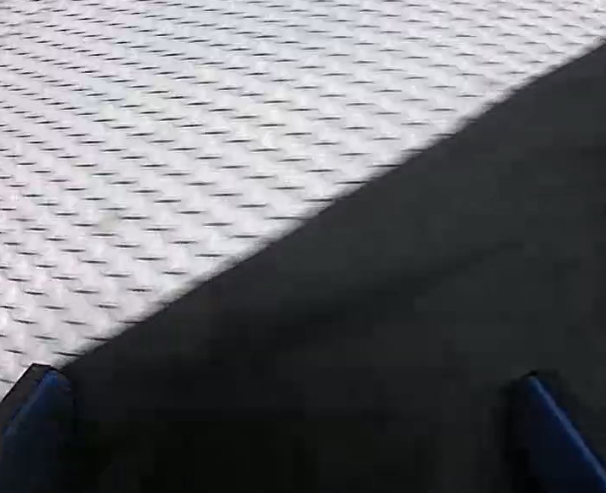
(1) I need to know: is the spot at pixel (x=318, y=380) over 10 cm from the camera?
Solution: yes
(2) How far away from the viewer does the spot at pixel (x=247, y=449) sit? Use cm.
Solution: 12.5 cm
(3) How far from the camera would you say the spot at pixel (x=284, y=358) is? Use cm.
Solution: 13.7 cm
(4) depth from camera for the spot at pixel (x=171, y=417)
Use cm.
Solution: 12.9 cm
